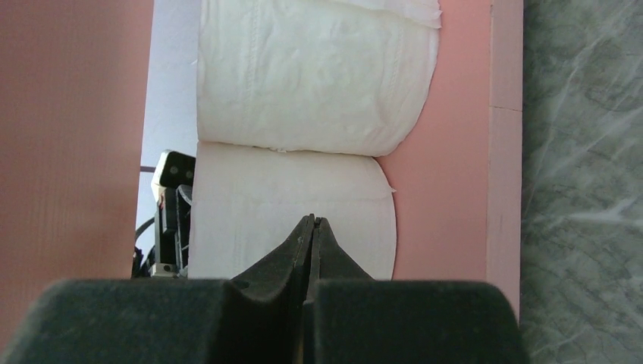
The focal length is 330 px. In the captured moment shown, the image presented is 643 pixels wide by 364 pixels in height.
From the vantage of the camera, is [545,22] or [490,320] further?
[545,22]

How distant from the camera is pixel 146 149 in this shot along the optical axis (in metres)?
0.55

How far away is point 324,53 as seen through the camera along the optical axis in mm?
136

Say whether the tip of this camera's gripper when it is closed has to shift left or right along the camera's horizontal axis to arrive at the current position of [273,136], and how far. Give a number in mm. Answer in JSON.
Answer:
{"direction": "left", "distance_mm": 20}

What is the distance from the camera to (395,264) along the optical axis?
0.567 ft

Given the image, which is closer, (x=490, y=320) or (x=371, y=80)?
(x=490, y=320)

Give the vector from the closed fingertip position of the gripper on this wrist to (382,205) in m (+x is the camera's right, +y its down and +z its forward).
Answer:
(0.035, -0.005, 0.025)

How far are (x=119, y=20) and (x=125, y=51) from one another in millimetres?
18

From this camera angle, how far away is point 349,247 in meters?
0.16

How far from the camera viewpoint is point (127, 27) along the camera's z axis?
193 mm

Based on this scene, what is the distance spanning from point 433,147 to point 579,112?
2.14 inches

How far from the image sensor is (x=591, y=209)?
0.360 ft

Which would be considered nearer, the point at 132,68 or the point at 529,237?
the point at 529,237

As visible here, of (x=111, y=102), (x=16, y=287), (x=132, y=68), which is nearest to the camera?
(x=16, y=287)

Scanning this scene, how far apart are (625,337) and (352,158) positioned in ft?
0.42

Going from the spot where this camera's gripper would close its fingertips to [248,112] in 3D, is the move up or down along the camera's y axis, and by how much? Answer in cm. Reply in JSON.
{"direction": "up", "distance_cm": 4.8}

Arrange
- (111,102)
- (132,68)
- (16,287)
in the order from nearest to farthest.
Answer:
(16,287), (111,102), (132,68)

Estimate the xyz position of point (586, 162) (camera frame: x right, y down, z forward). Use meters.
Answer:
(0.089, -0.006, 0.112)

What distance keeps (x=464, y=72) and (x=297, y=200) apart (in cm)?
9.1

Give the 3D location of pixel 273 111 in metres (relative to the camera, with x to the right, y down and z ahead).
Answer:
(-0.023, -0.030, 0.142)

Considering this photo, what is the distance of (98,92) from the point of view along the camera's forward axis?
0.16m

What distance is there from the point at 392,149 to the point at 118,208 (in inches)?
6.57

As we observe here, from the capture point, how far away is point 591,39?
0.11m

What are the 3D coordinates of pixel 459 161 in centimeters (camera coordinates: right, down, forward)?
(5.3, -0.7, 13.3)

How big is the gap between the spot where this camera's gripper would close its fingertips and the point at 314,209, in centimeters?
1.1

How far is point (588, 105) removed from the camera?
11.2 cm

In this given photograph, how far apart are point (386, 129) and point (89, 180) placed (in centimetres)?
14.5
